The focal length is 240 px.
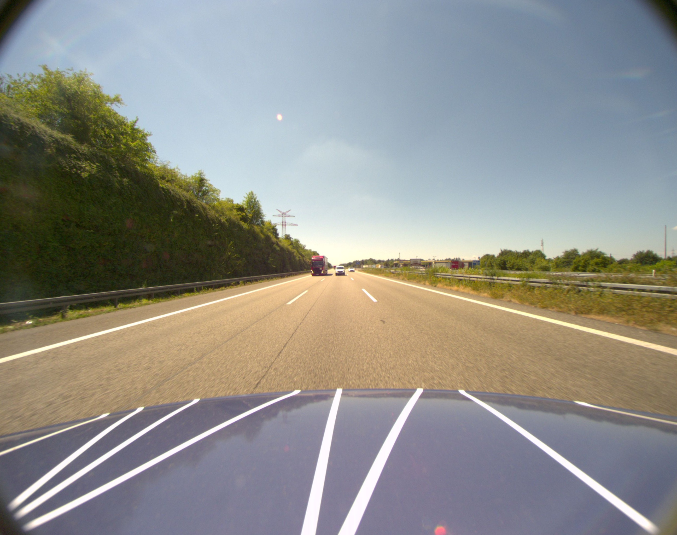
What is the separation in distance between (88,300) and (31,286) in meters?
2.96

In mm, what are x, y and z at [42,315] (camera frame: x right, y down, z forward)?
(-11513, 1753, 9203)

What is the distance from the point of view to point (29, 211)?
10.4 m

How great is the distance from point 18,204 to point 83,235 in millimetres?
2382

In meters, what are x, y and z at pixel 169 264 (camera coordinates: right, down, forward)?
(-12.41, -0.40, 17.31)

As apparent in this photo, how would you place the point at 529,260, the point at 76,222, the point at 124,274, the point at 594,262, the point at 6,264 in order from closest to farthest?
the point at 6,264
the point at 76,222
the point at 124,274
the point at 594,262
the point at 529,260

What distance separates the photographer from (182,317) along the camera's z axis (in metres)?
8.66

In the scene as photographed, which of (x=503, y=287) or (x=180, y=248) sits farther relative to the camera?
(x=180, y=248)

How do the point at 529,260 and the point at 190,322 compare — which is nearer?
the point at 190,322

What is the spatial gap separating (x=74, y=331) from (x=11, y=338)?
122 cm

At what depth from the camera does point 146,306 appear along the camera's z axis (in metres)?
11.2

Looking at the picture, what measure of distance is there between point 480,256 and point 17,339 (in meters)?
87.7

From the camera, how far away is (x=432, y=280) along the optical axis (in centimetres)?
1941

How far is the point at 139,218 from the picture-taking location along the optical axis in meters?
15.9

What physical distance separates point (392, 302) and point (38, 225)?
51.8ft

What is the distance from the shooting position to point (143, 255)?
610 inches

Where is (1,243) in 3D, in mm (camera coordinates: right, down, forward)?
(-12844, -1015, 9028)

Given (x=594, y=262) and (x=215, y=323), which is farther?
(x=594, y=262)

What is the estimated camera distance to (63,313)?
8.50 m

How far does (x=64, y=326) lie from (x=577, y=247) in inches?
4415

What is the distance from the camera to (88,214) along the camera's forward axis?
1245 cm

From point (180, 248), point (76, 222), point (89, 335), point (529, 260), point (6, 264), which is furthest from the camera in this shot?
point (529, 260)

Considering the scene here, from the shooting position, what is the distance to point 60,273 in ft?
35.0
